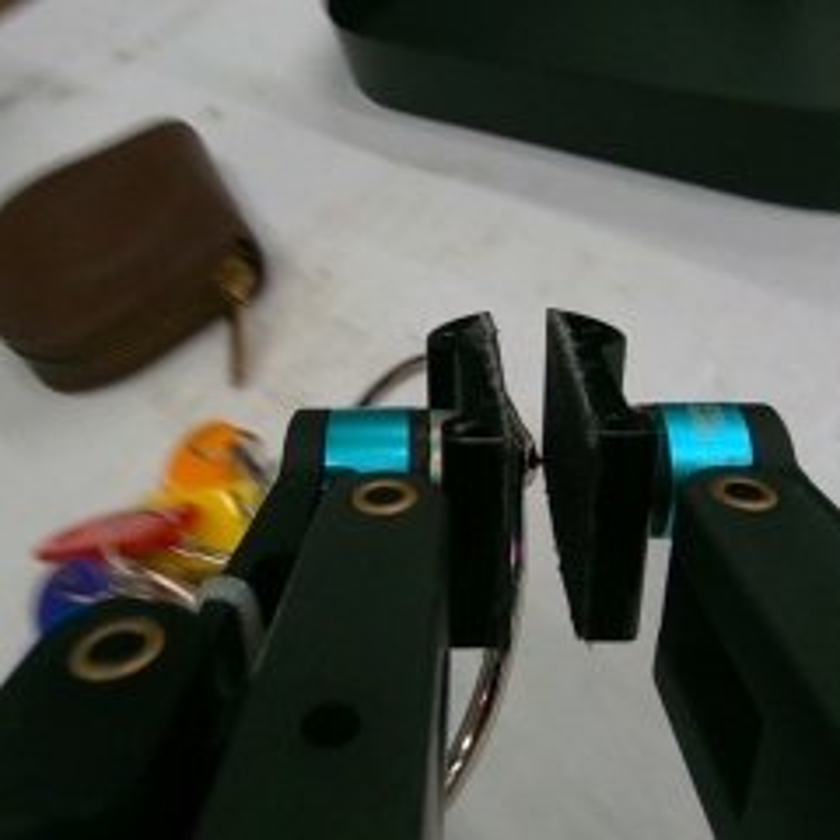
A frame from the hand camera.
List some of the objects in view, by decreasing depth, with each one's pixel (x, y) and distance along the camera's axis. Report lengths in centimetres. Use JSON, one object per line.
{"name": "metal ring", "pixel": [736, 491], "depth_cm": 7.9}
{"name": "metal ring", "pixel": [365, 498], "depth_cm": 7.9}
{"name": "metal ring", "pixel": [82, 663], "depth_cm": 5.9}

